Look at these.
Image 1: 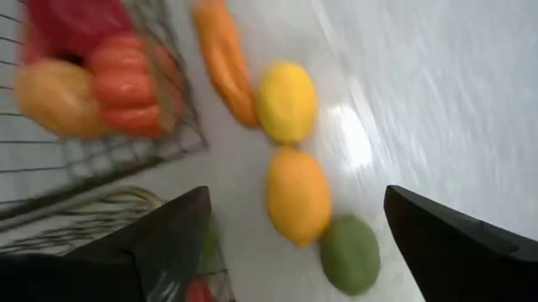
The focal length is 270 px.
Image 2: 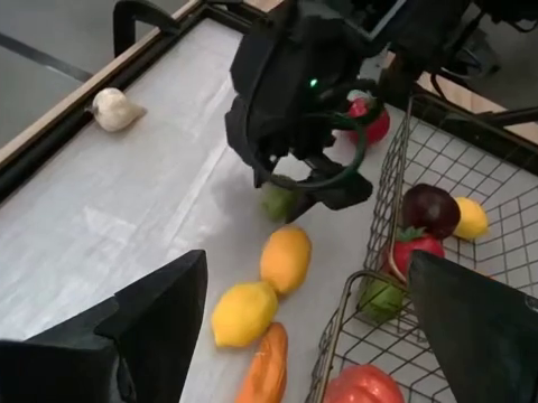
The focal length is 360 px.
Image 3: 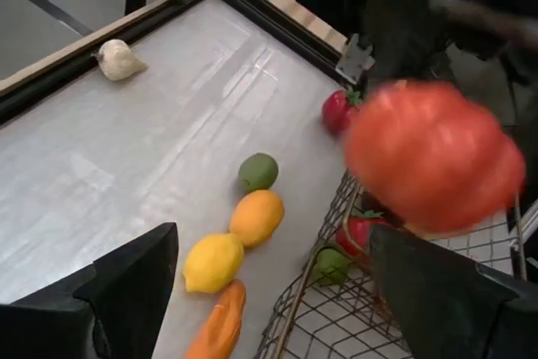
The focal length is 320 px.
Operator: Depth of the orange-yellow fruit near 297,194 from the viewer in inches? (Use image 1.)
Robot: 8.1
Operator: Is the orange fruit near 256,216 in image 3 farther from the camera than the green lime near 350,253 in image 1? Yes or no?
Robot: yes
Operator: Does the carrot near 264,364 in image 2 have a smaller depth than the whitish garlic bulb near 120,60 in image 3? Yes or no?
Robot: yes
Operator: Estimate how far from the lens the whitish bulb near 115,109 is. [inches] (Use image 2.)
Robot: 16.9
